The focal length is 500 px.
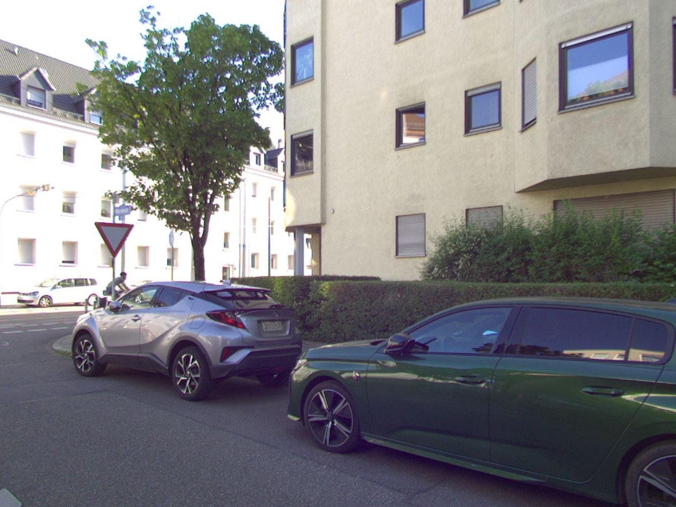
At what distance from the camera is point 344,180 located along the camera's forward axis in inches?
559

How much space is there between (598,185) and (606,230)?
1.94m

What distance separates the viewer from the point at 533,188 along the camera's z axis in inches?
417

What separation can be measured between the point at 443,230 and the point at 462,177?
1.26 metres

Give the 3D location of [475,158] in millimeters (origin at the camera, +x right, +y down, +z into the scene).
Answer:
(3114, -2106, 11696)

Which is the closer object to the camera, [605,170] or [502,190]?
[605,170]

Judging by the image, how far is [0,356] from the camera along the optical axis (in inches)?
375

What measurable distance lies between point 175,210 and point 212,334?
37.4 ft

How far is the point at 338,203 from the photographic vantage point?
14290mm

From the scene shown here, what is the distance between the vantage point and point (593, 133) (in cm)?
926

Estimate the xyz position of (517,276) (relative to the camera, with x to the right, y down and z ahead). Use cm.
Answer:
(314, 40, 903)

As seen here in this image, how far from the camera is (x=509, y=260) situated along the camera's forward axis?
965 cm

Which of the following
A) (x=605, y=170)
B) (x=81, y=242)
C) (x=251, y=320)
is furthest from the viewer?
(x=81, y=242)

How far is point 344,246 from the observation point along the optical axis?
14.1 meters

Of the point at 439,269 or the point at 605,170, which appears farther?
the point at 439,269

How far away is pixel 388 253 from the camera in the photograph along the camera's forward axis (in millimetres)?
13141

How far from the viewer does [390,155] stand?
43.4ft

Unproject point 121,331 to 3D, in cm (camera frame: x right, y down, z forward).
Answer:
(-315, 111, 714)

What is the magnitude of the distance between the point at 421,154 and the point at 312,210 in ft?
12.0

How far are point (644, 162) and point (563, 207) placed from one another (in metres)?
1.95

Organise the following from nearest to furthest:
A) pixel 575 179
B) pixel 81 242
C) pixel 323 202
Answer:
pixel 575 179 < pixel 323 202 < pixel 81 242

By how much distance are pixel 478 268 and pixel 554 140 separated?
8.88 feet

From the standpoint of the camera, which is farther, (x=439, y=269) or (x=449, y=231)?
(x=449, y=231)
